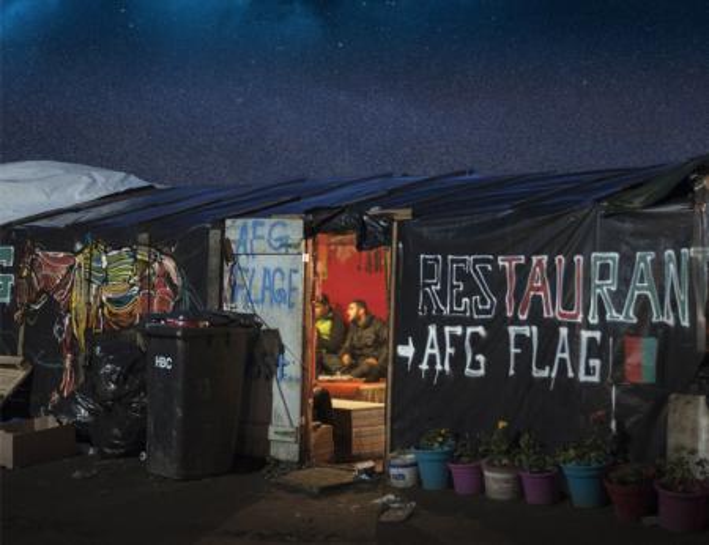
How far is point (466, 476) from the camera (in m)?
8.609
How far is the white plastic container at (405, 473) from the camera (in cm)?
900.0
